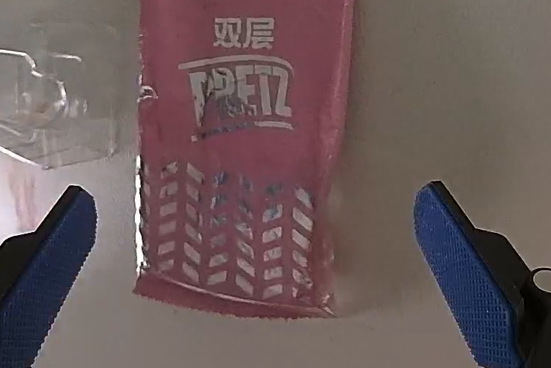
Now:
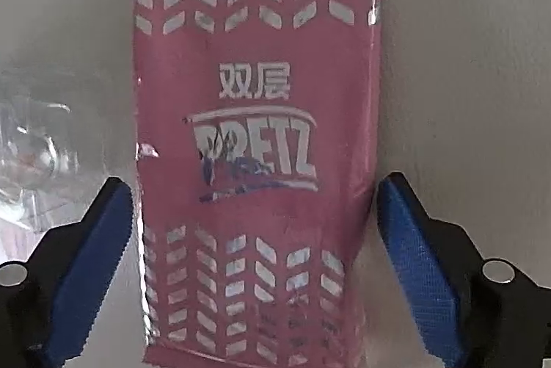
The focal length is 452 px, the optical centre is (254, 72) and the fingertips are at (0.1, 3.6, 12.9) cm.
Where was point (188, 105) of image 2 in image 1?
[186, 53]
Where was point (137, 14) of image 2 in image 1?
out of view
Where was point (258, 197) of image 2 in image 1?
[242, 136]
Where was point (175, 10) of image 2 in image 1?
out of view
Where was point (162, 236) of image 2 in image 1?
[157, 171]
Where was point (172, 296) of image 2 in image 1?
[163, 228]
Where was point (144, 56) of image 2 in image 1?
[150, 10]
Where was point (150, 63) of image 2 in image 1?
[155, 16]
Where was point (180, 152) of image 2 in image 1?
[176, 95]
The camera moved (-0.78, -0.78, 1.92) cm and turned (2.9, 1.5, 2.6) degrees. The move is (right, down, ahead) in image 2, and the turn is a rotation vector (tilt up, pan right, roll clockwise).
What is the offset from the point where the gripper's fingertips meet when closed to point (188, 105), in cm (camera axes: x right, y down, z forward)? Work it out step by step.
Same point in image 1: (186, 53)
Lens distortion: small
Without the rotation = (186, 53) rotated by (-2.9, -1.5, -2.6) degrees = (174, 79)
Disparity in y = 79 - 105 = -26 px
Pixels from centre = 79 - 72 = 7 px
Depth = (focal length × move down - pixels from centre × move ahead) / disparity = (452 × (-0.78) - 7 × 1.92) / (-26) = (-352.56 - 13.44) / (-26) = -366 / (-26) = 14.1 cm
Right of the camera = (x - centre x) × depth / focal length = (188 - 254) × 14.1 / 452 = -2.1 cm
Down from the camera = (y - centre y) × depth / focal length = (105 - 72) × 14.1 / 452 = 1.0 cm
Offset = (right, down, depth) - fingertips = (-2.1, 1.0, 14.1) - (0.1, 3.6, 12.9) = (-2.2, -2.6, 1.2) cm
If I closed now, would that point be between the fingertips? no
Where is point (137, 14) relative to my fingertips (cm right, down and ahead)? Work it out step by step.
Same point in image 1: out of view, so can't triangulate
Estimated depth ≈ 14.1 cm
Right of the camera ≈ -3.8 cm
Down from the camera ≈ -1.9 cm
Offset = (right, down, depth) - fingertips = (-3.8, -1.9, 14.1) - (0.1, 3.6, 12.9) = (-3.9, -5.5, 1.2) cm
If I closed now, would that point be between the fingertips? no
